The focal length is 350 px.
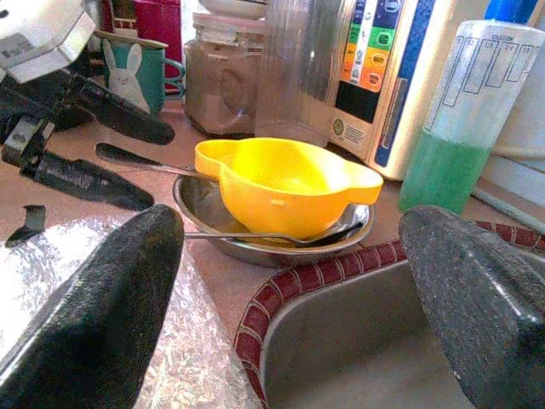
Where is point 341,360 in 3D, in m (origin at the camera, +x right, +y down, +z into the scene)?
(0.063, 0.145, 0.311)

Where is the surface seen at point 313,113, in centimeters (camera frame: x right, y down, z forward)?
(4.8, -10.1, 40.4)

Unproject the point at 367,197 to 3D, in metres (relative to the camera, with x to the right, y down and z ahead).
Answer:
(0.070, -0.002, 0.254)

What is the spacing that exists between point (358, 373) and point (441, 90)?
0.266 metres

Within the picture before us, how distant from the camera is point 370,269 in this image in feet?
0.899

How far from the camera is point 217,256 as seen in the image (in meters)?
0.244

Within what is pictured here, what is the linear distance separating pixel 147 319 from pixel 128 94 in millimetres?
443

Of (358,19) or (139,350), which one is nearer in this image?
(139,350)

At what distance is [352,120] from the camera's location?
1.286ft

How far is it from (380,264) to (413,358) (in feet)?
0.487

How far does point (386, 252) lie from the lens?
0.286 metres

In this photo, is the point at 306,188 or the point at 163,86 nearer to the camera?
the point at 306,188

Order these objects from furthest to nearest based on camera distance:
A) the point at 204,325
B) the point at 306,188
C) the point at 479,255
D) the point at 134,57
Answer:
the point at 134,57 > the point at 306,188 > the point at 204,325 > the point at 479,255

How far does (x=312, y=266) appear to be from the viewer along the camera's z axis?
25.0cm

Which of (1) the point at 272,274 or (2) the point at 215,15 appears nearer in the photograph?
(1) the point at 272,274

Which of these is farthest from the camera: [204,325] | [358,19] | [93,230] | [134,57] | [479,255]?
[134,57]

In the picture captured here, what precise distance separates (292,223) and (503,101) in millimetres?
191

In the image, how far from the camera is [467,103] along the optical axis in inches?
10.66

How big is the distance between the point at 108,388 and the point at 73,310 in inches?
0.62

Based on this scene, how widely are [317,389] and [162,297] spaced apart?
266 mm

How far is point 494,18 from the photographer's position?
0.853 feet

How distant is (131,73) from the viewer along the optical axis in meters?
0.438

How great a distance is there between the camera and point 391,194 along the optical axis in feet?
1.189
